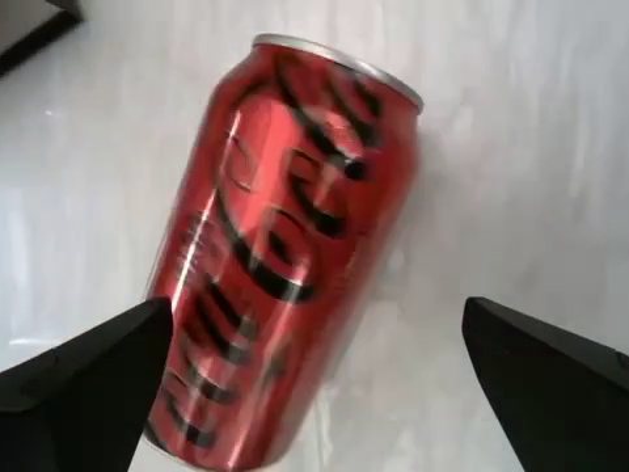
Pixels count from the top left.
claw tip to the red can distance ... 0.018 metres
